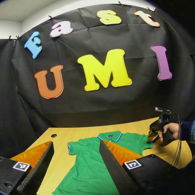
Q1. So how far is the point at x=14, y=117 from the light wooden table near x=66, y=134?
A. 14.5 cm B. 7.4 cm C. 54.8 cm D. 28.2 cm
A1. C. 54.8 cm

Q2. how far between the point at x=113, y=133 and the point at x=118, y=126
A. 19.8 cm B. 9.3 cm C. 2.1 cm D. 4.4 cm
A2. B. 9.3 cm

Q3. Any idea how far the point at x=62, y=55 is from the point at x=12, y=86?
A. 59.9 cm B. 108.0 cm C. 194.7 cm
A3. A. 59.9 cm

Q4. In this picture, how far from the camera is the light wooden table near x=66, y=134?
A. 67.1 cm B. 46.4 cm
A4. A. 67.1 cm

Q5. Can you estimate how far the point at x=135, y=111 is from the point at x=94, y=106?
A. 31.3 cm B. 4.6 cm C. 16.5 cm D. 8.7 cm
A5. A. 31.3 cm

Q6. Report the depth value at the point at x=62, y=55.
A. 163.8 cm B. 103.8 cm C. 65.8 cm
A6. C. 65.8 cm

